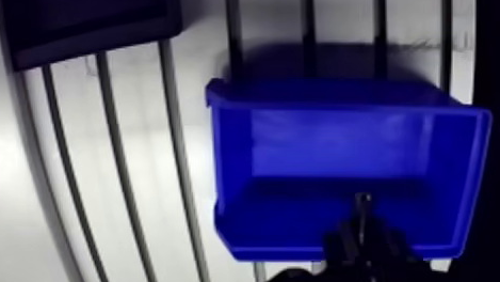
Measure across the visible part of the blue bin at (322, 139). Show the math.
Physical size ≈ 17.2 cm
Opposite edges: (216, 169), (482, 169)
Apparent size = 482 - 216 = 266 px
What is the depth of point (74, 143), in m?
0.29
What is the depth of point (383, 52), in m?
0.28
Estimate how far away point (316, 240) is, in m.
0.26
